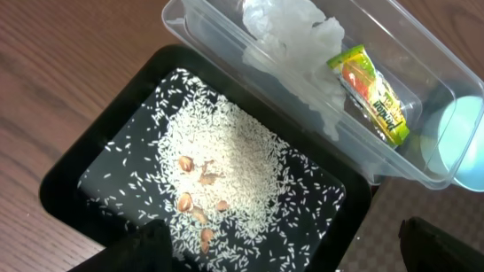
**Nearest to the fingers out of the cup and the black rice tray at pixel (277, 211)? Reply in plain English.**
Nearer: the black rice tray

